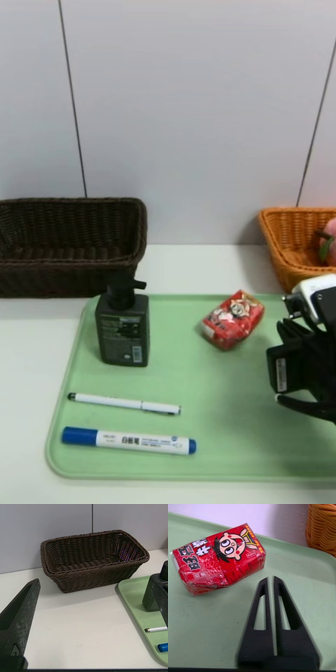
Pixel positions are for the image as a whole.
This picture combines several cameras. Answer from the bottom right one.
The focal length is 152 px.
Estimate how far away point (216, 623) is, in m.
0.15
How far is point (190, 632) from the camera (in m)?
0.14
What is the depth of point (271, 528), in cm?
23.5
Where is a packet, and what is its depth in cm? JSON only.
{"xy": [218, 558], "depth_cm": 15.7}
